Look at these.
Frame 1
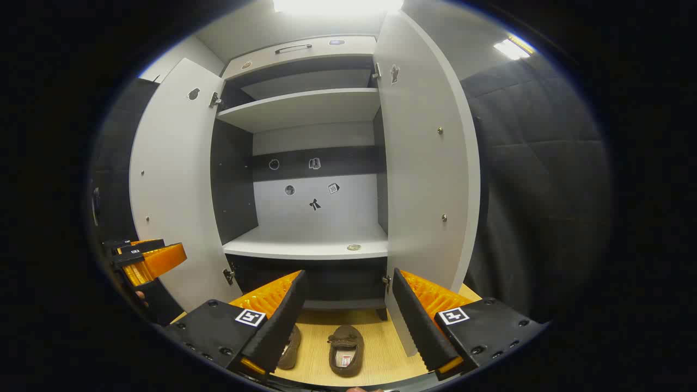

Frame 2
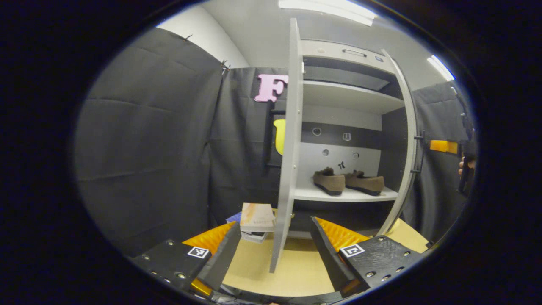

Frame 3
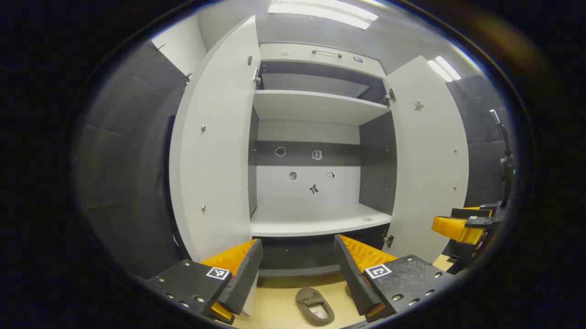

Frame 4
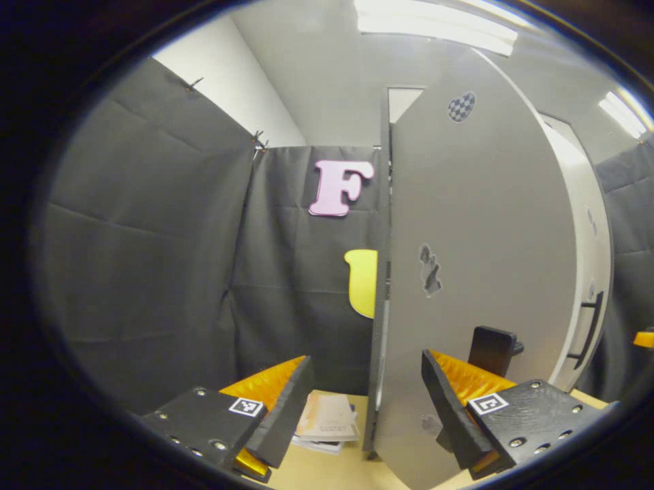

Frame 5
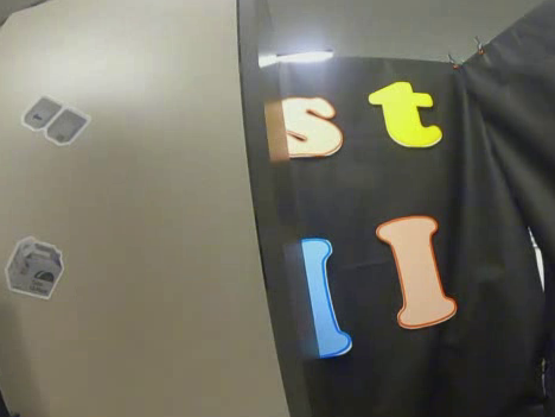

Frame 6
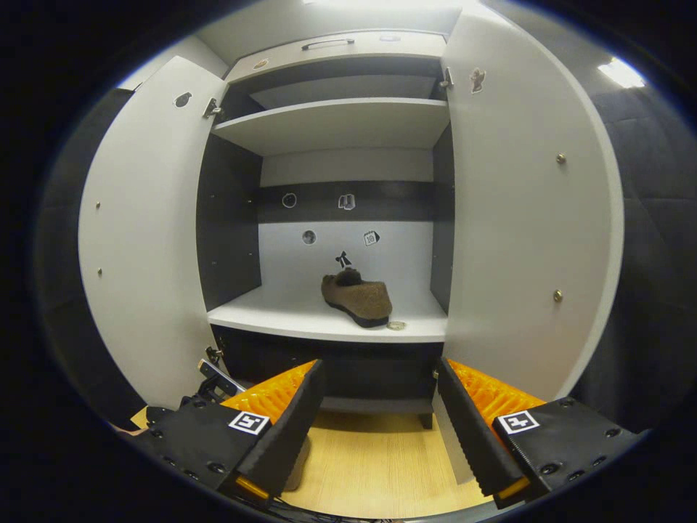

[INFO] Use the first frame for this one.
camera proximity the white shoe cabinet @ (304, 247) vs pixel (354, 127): white shoe cabinet @ (304, 247)
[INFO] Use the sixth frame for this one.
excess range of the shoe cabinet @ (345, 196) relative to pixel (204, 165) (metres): 0.239
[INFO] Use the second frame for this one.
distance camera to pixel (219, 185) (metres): 1.039
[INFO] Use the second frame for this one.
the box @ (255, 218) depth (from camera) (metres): 0.728
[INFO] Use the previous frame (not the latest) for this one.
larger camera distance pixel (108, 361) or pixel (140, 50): pixel (140, 50)
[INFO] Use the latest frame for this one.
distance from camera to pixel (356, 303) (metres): 0.384
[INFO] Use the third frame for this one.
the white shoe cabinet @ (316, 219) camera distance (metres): 0.433
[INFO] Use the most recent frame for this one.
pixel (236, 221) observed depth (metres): 0.535
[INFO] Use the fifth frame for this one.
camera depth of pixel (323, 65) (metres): 1.107
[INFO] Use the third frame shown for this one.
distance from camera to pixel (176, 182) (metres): 0.095
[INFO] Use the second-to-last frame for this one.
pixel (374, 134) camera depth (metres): 0.996
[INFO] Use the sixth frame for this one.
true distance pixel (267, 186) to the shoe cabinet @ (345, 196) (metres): 0.246
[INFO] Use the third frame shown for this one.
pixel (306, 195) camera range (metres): 0.583
